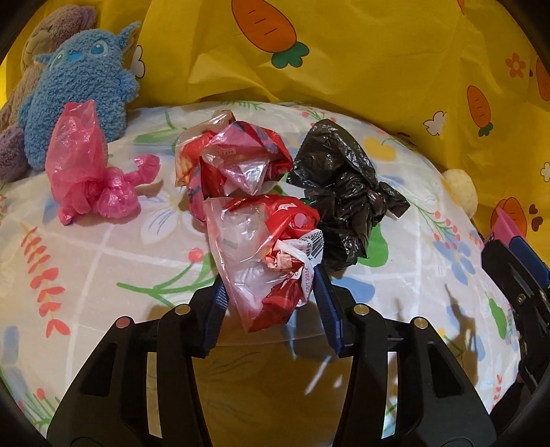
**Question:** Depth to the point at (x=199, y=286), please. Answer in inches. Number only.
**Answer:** 4.9

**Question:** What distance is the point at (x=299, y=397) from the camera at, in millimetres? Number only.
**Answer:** 88

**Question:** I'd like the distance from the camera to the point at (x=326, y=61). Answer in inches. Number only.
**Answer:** 10.6

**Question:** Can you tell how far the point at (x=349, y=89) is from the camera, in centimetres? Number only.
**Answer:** 29.4

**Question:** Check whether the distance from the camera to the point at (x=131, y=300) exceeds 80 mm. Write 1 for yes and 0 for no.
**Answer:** 1

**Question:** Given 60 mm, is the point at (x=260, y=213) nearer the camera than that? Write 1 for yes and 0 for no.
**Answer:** 0

